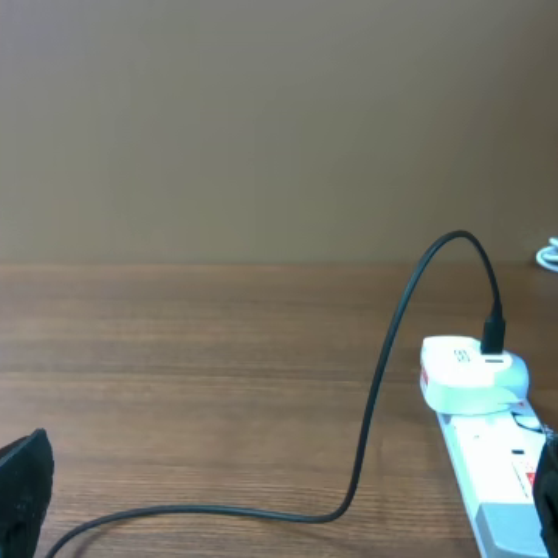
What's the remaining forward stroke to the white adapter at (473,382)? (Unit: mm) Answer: Around 201 millimeters
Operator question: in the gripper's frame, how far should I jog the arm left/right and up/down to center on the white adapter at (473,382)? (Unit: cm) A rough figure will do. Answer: 12 centimeters right, 13 centimeters down
